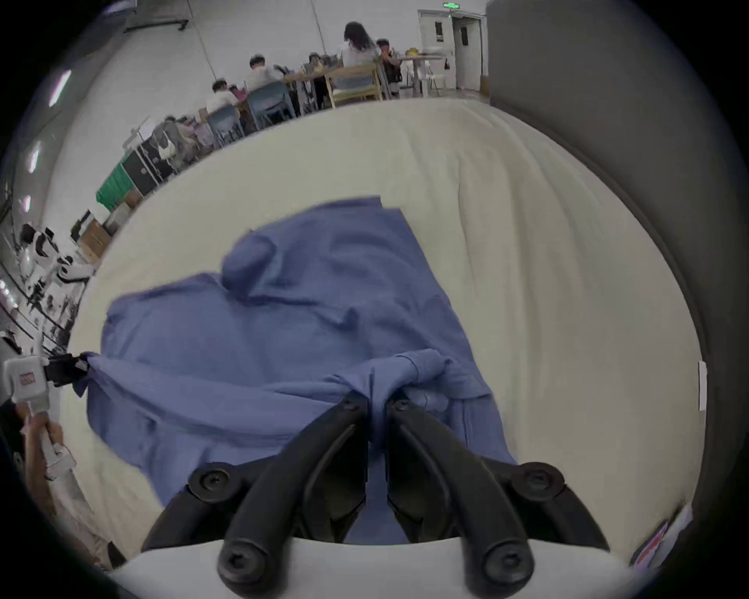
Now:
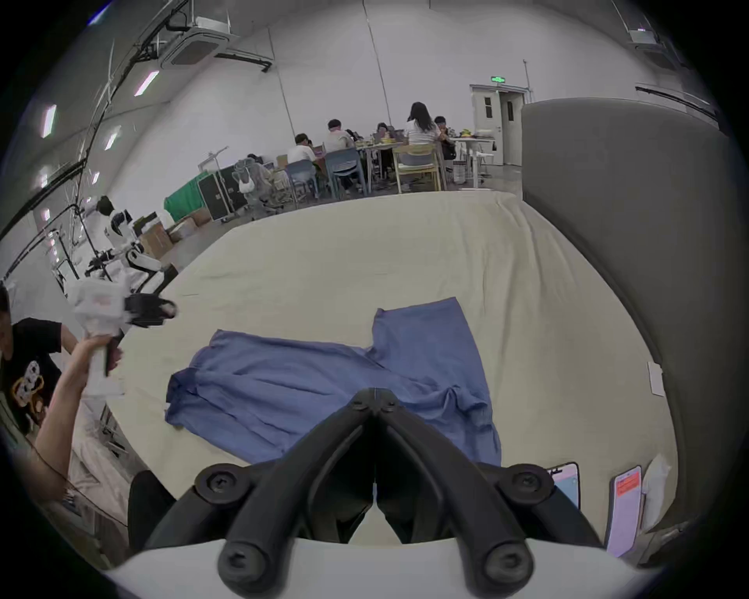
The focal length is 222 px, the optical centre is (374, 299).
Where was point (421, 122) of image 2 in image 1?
[356, 41]
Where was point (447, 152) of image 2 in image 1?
[391, 75]
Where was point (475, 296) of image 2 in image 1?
[449, 249]
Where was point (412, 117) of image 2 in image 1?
[346, 37]
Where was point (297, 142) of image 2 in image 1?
[215, 89]
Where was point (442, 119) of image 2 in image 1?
[386, 43]
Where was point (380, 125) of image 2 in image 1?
[313, 56]
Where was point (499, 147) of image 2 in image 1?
[452, 69]
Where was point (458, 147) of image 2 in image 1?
[404, 69]
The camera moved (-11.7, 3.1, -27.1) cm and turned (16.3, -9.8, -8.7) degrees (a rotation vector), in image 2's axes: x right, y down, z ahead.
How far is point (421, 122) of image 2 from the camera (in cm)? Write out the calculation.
Same point in image 1: (356, 41)
Lens distortion: too large to triangulate
Estimated depth ≈ 201.7 cm
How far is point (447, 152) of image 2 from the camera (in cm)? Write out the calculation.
Same point in image 1: (391, 75)
Lens distortion: too large to triangulate
Estimated depth ≈ 330.4 cm
